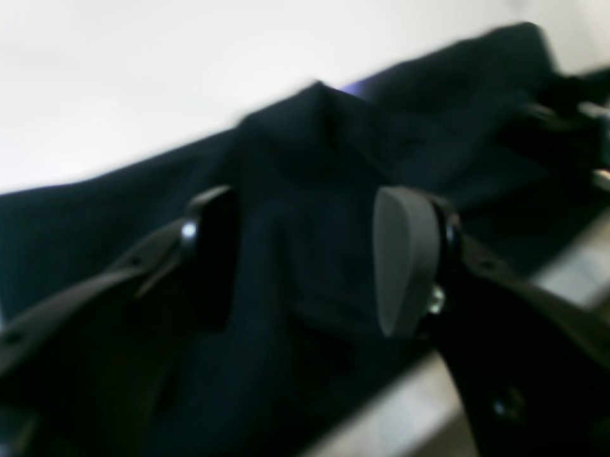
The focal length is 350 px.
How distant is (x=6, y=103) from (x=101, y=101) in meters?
0.05

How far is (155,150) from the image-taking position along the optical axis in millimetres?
218

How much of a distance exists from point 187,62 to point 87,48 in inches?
2.45

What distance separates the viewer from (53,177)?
19.9 centimetres

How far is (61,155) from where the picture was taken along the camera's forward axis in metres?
0.20

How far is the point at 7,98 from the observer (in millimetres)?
206

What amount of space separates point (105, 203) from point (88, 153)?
1.42 inches

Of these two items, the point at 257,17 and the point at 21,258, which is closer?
the point at 21,258

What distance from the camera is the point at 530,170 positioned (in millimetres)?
254

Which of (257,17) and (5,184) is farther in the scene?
(257,17)

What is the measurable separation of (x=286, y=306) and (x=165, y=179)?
10.3 cm

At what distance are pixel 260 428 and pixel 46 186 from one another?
17.8 cm

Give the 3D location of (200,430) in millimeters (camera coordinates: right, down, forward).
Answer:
(-53, 104, 176)

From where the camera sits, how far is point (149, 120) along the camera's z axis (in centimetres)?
22.2

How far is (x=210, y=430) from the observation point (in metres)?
0.17

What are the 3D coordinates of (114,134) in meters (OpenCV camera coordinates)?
(-0.117, -0.058, 0.214)

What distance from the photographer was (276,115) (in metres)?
0.21

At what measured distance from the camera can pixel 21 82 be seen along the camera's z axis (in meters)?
0.21

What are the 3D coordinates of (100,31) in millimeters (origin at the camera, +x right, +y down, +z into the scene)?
(-136, -132, 232)

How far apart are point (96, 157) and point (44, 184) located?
0.03m
